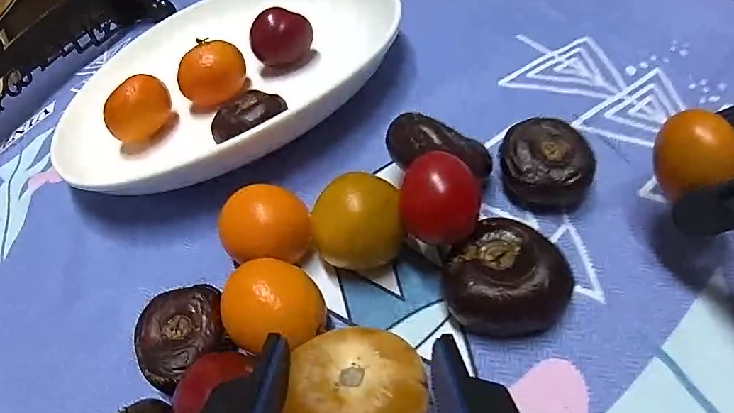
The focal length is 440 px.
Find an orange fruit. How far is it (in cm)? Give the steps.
Location: (268, 296)
Opposite edges: (221, 309), (322, 299)
Size in pixels = √((322 - 221)² + (309 - 299)²) = 101 px
Real size ≈ 3.4 cm
Distance = focal length × real size / size in pixels = 440 × 3.4 / 101 = 14.8 cm
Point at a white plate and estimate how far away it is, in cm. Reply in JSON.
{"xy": [351, 11], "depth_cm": 28.7}
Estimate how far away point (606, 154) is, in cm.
17.7
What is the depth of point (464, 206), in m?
0.137
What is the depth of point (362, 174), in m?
0.161
